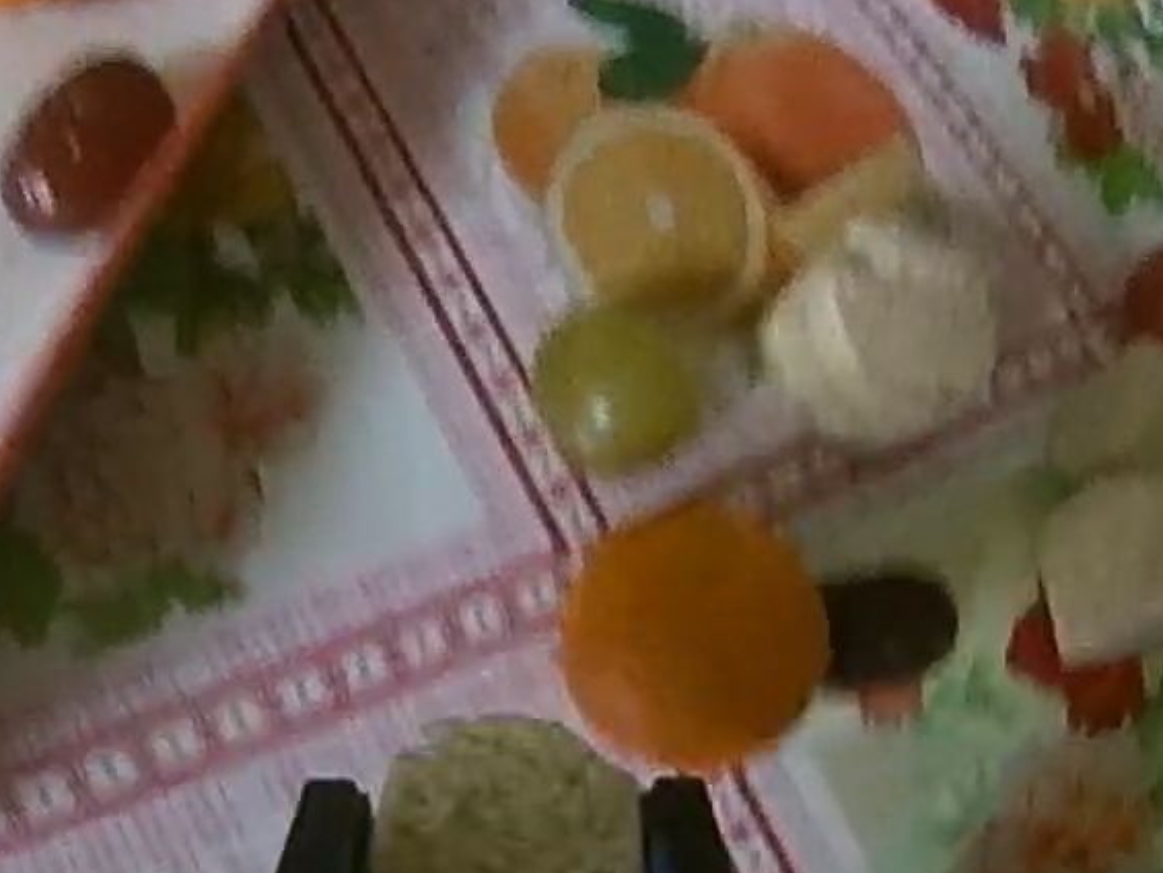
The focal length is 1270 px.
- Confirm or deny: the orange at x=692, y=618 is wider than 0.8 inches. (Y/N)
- Y
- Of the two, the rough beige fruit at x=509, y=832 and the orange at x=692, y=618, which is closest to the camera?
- the rough beige fruit
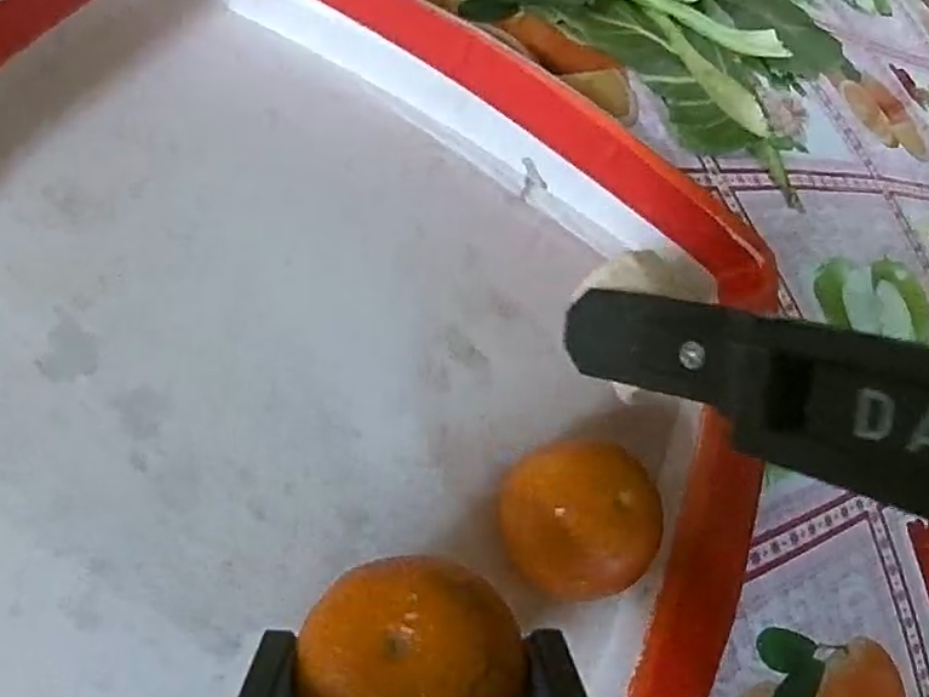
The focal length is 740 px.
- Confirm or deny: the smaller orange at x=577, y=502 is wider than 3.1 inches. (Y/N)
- N
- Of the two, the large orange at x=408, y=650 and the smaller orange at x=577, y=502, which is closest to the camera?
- the large orange
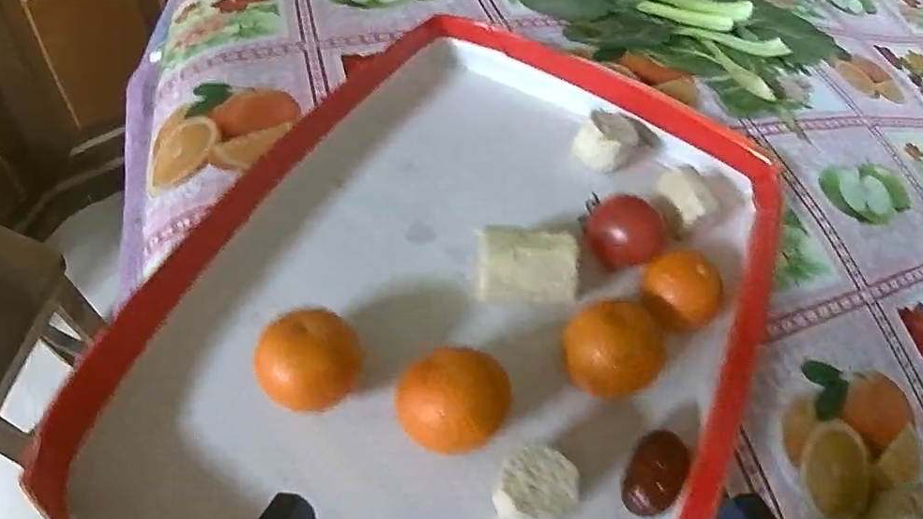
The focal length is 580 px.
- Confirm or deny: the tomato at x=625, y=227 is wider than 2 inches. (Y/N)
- N
